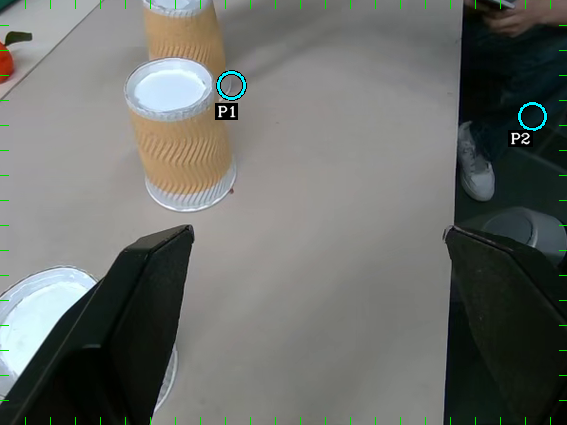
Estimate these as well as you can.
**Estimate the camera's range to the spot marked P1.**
0.357 meters

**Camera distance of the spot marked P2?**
1.062 meters

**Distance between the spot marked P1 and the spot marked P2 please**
1.050 meters

